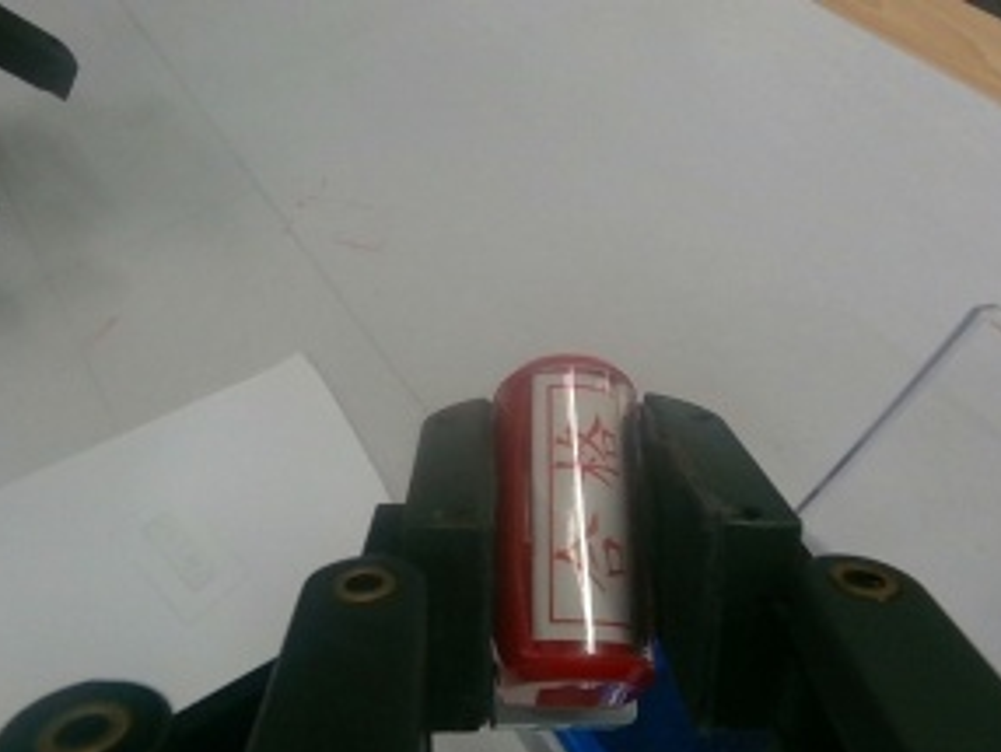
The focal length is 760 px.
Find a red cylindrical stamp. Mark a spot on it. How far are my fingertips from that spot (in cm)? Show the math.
Where the fingertips would meet: pixel (559, 463), depth ≈ 11.2 cm
Red cylindrical stamp: pixel (568, 620), depth ≈ 8.7 cm
Ahead = object depth − fingertip depth = 8.7 − 11.2 = -2.5 cm
Right of the fingertips ≈ -0.1 cm
Down from the fingertips ≈ 1.7 cm
Total distance = √(ahead² + right² + down²) = √((-2.5)² + (-0.1)² + 1.7²) = 3.0 cm
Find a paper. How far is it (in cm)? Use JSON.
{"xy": [120, 568], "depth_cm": 23.0}
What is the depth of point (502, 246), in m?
0.302
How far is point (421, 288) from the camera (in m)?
0.291
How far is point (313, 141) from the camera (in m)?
0.343
